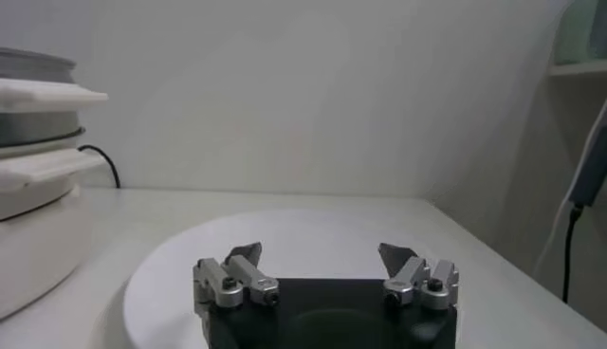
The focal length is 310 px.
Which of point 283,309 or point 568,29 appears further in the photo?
point 568,29

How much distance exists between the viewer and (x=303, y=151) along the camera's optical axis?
0.627 metres

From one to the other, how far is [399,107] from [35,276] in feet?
1.938

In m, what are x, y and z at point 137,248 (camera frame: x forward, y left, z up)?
(0.396, 0.217, -0.094)

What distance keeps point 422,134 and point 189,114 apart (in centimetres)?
46.5

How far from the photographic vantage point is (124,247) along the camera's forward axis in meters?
0.396

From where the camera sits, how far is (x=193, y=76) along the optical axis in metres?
0.578

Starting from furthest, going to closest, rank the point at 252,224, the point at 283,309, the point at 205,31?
the point at 205,31 > the point at 252,224 > the point at 283,309

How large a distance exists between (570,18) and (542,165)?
11.27 inches

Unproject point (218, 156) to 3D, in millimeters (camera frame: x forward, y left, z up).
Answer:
(619, 176, 38)

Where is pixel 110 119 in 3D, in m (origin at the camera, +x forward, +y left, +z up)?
(0.587, 0.375, 0.106)

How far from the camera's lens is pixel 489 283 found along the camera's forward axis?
0.363m

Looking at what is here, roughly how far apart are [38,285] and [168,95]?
39.4 cm

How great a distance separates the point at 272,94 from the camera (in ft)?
1.948

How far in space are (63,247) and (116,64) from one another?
1.298ft

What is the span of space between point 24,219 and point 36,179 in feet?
0.192

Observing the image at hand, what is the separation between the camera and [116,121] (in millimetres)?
589

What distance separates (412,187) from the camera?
2.177 ft

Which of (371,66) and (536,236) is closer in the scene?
(371,66)

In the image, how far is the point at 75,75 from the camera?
1.869 ft

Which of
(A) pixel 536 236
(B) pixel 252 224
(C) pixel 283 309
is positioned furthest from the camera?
(A) pixel 536 236

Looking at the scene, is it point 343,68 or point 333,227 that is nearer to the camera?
point 333,227

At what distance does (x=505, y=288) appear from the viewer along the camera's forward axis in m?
0.354
